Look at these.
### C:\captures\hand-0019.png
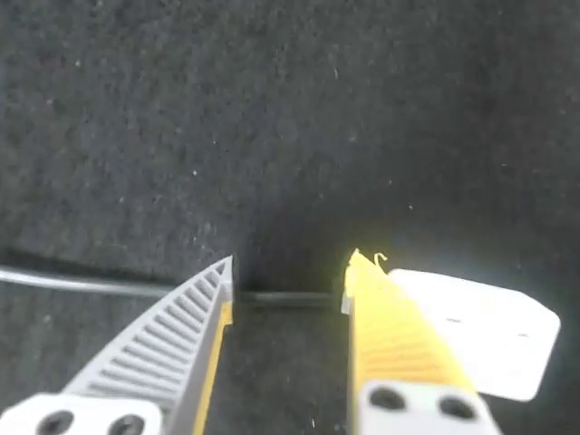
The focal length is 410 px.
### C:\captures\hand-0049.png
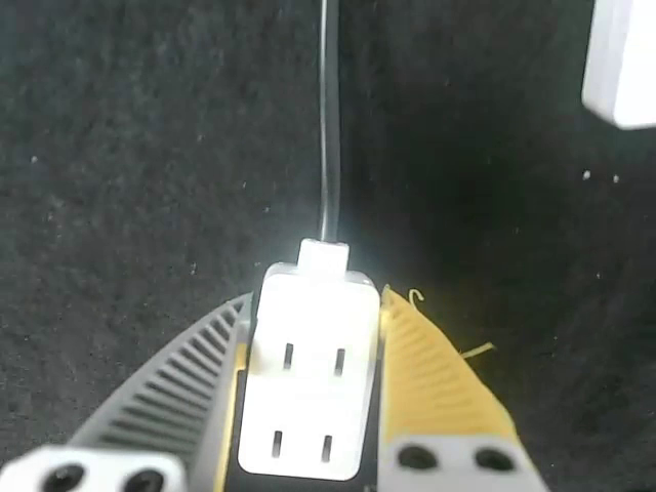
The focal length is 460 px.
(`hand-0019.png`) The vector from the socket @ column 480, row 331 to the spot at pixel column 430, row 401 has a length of 2.9 in.
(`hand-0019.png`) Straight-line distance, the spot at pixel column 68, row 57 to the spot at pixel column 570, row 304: 7.0 in.
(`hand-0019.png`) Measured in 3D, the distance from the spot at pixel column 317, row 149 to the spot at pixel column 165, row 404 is 3.2 in.
